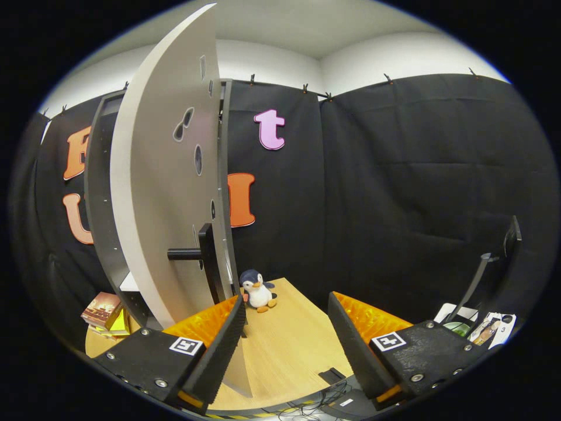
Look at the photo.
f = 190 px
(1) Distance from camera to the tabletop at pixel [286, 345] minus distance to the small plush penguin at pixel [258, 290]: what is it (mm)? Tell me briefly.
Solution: Something like -271 millimeters.
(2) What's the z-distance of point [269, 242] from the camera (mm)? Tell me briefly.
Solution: Roughly 1114 millimeters from the viewpoint.
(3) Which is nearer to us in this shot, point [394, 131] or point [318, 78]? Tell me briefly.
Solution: Closer: point [394, 131]
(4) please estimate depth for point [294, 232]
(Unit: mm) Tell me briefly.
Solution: 1159 millimeters or so.
